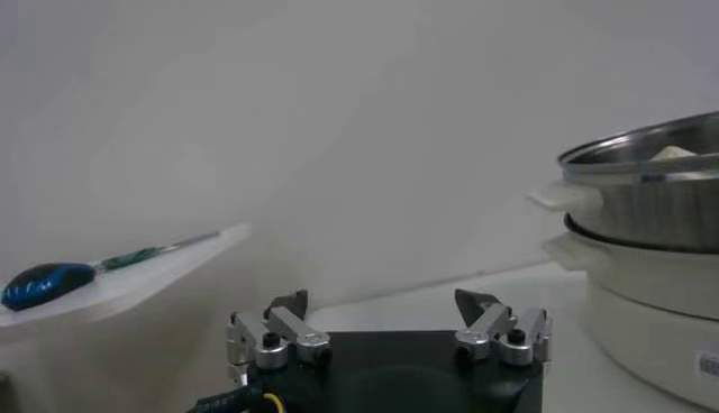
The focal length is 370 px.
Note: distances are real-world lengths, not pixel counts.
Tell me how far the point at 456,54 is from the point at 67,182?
785 millimetres

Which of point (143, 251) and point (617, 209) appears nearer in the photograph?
point (617, 209)

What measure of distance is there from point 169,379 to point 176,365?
46mm

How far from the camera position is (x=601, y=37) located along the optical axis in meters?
0.611

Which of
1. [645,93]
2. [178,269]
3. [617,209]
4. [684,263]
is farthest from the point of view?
[645,93]

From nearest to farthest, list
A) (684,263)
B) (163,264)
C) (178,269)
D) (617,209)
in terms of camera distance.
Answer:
(684,263) → (617,209) → (178,269) → (163,264)

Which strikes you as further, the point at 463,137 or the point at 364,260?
the point at 364,260

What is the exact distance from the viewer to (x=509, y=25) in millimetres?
621

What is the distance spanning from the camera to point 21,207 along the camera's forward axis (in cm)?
75.2

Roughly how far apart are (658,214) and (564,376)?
0.647 ft

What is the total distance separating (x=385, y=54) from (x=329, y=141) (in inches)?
7.12

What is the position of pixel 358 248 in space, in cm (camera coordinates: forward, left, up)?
(71.8, 0.1, -6.9)

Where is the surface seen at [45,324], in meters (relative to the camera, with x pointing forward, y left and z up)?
(0.332, 0.284, -0.101)

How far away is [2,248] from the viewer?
779 millimetres

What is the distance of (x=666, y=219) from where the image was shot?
0.276 metres

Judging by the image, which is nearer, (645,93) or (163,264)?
(163,264)

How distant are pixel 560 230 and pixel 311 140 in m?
0.484

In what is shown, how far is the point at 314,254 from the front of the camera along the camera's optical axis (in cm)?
72.9

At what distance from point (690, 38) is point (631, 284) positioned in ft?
1.745

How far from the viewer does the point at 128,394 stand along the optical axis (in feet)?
2.789

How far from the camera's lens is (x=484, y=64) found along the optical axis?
63.5 centimetres

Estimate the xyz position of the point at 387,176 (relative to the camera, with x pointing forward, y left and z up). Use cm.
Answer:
(68.5, -5.1, 6.6)

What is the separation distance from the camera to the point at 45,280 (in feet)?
1.330
